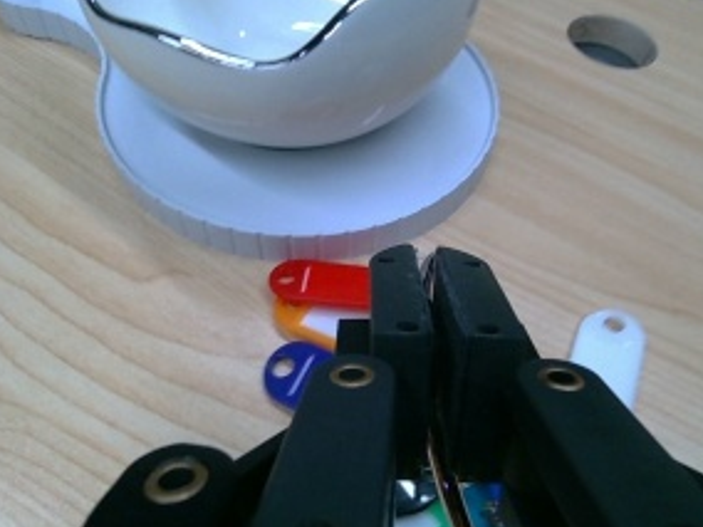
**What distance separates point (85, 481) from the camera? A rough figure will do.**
roughly 6 in

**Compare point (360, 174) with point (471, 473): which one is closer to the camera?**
point (471, 473)

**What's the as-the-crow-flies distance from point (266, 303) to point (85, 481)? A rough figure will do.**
roughly 3 in

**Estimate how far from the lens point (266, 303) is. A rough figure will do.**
roughly 7 in

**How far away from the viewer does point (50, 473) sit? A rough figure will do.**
roughly 6 in

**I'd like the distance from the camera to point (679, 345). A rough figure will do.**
roughly 7 in

